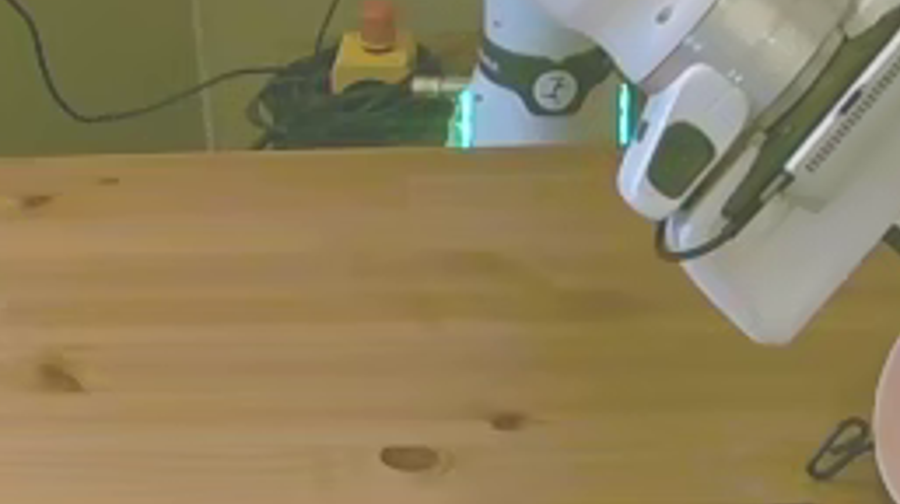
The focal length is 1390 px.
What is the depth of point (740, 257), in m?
0.605
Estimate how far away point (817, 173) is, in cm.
59.6
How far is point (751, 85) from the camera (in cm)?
57.0
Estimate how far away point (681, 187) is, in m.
0.588
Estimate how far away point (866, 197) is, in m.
0.595
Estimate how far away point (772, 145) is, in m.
0.595
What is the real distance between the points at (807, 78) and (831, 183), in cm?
4.9
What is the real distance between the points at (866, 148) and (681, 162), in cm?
8.1
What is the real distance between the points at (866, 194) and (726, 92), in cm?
8.1
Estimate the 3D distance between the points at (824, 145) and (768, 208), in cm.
3.5
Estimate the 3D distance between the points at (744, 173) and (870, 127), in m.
0.058
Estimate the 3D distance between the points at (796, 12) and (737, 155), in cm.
6.4
